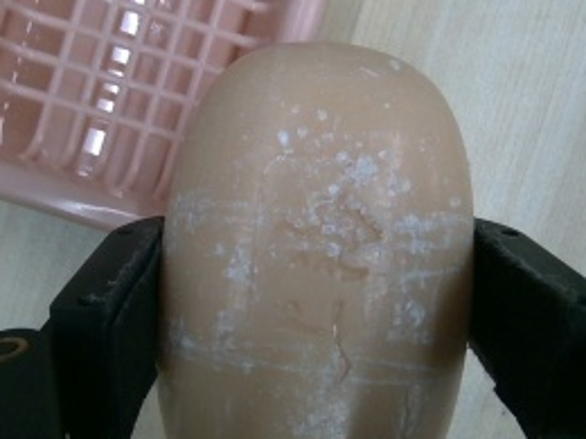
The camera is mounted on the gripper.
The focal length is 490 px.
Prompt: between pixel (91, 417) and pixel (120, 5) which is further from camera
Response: pixel (120, 5)

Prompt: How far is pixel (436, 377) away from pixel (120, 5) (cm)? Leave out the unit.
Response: 12.2

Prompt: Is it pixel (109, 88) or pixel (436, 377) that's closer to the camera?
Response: pixel (436, 377)

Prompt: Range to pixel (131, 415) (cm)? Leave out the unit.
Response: 7.2

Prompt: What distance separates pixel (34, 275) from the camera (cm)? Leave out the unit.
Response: 13.9

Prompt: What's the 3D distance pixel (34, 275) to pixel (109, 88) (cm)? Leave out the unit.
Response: 5.9

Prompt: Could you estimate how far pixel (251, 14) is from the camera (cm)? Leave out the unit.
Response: 13.7

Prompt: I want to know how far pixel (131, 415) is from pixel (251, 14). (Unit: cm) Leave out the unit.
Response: 11.0

